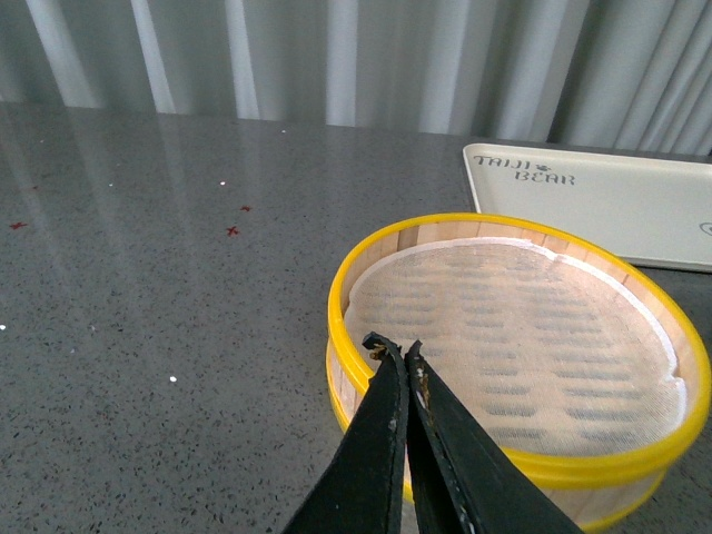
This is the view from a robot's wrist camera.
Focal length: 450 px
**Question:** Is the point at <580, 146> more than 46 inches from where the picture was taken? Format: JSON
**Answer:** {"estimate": false}

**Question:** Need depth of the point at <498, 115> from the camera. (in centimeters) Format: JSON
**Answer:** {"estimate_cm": 69.6}

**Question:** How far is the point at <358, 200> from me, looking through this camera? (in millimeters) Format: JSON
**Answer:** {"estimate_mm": 507}

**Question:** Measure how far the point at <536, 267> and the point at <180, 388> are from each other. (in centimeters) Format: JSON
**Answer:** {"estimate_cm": 27.5}

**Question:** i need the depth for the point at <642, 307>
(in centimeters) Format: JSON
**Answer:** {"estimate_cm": 29.4}

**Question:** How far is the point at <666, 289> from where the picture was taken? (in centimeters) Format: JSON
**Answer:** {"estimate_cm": 39.7}

